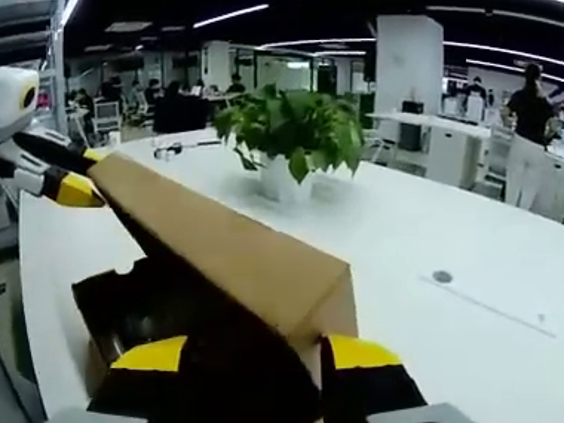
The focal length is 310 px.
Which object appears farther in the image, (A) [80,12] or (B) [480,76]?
(B) [480,76]

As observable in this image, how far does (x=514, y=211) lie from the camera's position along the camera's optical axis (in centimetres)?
78.4

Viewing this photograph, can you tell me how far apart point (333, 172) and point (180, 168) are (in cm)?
54.4

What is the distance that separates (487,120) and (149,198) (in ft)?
18.686

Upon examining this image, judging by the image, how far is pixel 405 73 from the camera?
5013 mm

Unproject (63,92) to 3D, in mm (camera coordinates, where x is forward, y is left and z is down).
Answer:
(1620, 1460, -802)

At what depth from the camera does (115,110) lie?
4.392 meters

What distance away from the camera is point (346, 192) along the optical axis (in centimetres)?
88.5

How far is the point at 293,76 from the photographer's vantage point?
5726mm

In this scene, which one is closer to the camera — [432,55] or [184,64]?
[432,55]

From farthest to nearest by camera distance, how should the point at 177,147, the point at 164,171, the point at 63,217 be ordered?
the point at 177,147
the point at 164,171
the point at 63,217

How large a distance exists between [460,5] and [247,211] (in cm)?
539.2

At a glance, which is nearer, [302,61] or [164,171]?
[164,171]

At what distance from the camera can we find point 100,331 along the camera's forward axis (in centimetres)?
31.6

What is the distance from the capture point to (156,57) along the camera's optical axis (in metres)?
5.574

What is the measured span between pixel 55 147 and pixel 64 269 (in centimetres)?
30.0

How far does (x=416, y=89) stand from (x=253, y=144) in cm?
537.2

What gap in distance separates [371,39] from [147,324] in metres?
6.440

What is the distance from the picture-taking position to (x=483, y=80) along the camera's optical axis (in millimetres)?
4961

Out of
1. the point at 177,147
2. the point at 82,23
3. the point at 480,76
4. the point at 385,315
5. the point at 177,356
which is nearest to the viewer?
the point at 177,356

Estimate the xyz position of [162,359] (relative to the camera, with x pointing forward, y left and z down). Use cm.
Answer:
(8.7, 3.7, 4.8)

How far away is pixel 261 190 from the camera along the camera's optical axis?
0.878 metres

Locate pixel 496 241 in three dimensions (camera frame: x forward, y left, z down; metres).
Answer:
(0.619, -0.515, 0.074)
